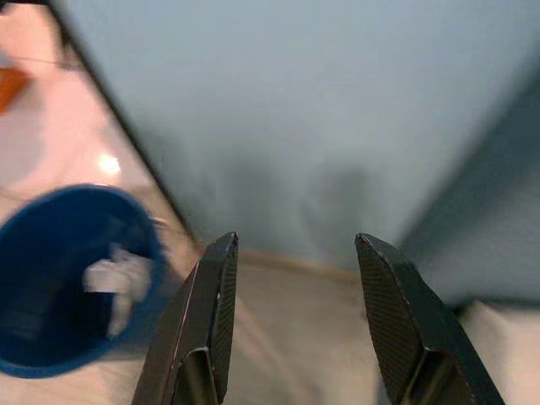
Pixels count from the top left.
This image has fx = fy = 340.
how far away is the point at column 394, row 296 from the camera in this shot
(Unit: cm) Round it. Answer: 8 centimeters
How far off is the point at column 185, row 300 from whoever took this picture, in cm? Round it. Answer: 8 centimeters
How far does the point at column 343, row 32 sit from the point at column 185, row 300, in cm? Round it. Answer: 23 centimeters
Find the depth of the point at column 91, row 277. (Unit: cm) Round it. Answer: 74 centimeters
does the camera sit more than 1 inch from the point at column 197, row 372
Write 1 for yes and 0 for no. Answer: 1
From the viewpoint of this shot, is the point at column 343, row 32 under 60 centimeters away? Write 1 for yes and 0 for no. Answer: 1
